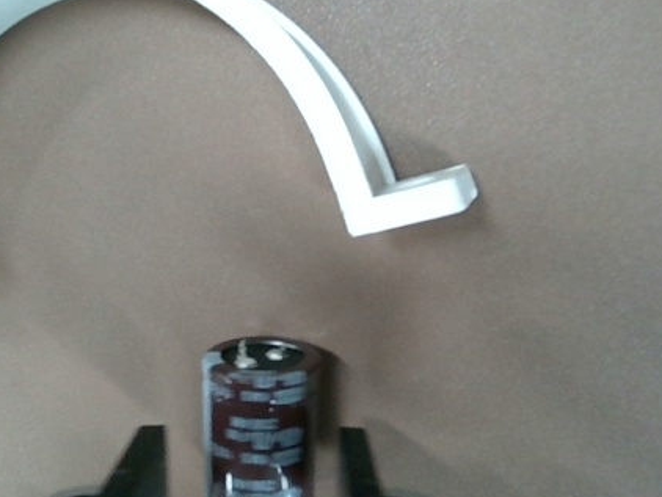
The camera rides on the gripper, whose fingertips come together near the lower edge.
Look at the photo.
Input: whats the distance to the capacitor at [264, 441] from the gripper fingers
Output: 25 millimeters
